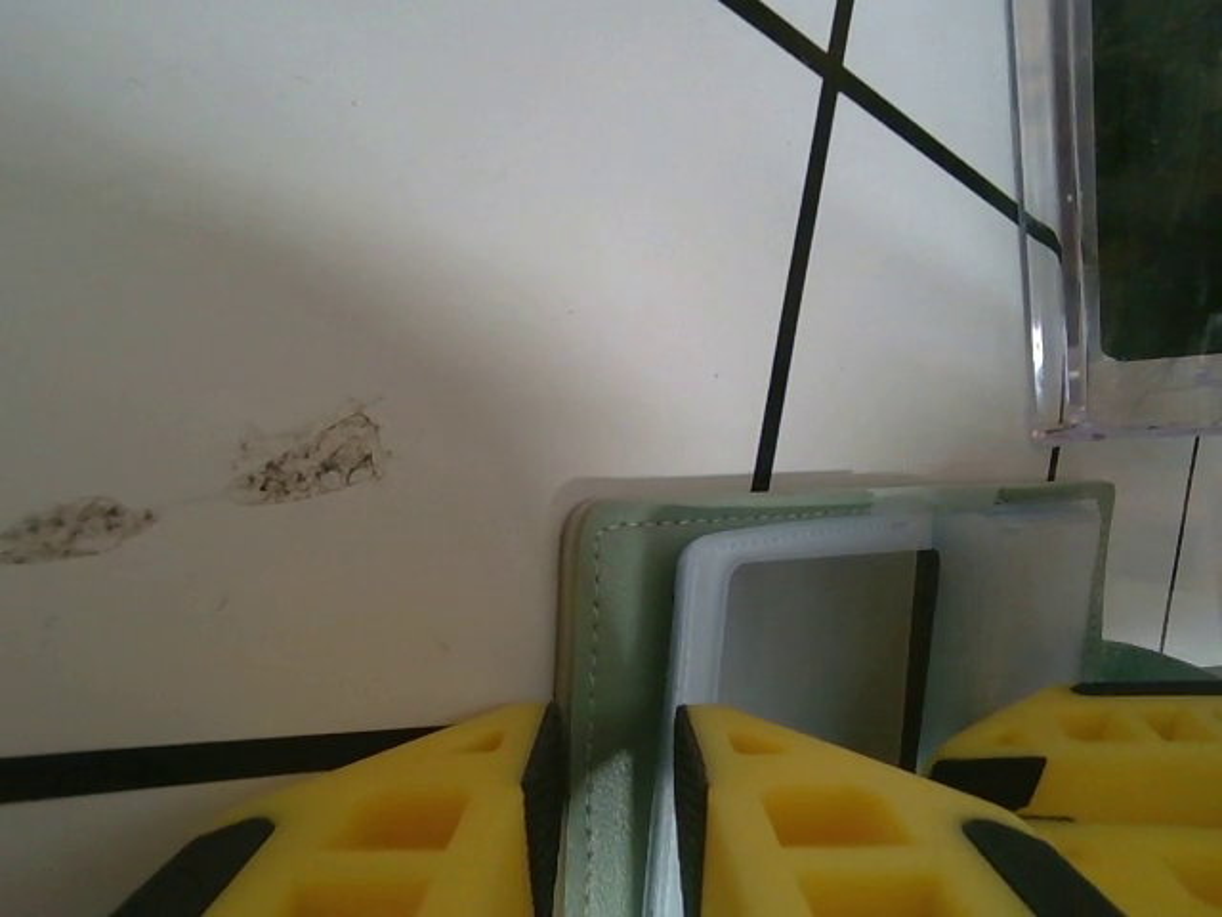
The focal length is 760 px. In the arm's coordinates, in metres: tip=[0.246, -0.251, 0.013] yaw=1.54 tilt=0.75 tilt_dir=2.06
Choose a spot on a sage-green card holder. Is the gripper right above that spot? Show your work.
Sage-green card holder: pixel (615, 574)
Going straight down, the gripper lands at: (599, 726)
Gap right in the picture ≈ 0.002 m
Gap up in the picture ≈ 0.019 m
Picture right, in the arm's axes = (cos(yaw), sin(yaw)) = (cos(1.54), sin(1.54)) = (0.031, 1.000)
Picture up, in the arm's axes = (-sin(yaw), cos(yaw)) = (-1.000, 0.031)
Move = gap right * picture right + gap up * picture up = 0.002 * (0.031, 1.000) + 0.019 * (-1.000, 0.031) = (-0.019, 0.003) m
New position = tip + move = (0.246, -0.251) + (-0.019, 0.003) = (0.227, -0.248) m
Length of the move = sqrt((-0.019)^2 + 0.003^2) = 0.019 m
Lined up (within 0.02 m)? 0.019 < 0.02, so yes
